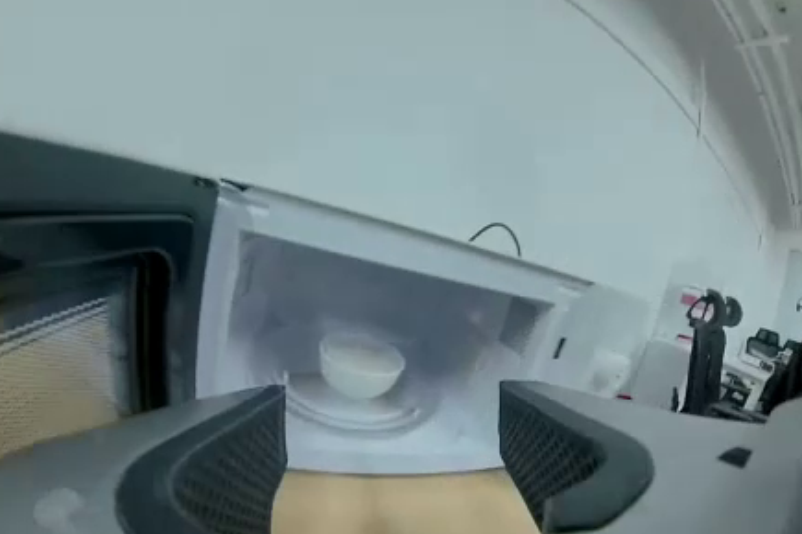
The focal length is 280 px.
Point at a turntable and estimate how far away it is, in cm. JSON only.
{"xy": [351, 413], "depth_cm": 24.6}
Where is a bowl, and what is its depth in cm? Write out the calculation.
Pixel: (360, 367)
Edge pixels: (321, 366), (404, 366)
Size in pixels = 404 - 321 = 83 px
Physical size ≈ 8.4 cm
Distance from the camera = focal length × physical size / size in pixels = 280 × 8.4 / 83 = 28.3 cm
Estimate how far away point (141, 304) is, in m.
0.11
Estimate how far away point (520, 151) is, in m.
0.80
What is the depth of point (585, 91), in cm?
83.1
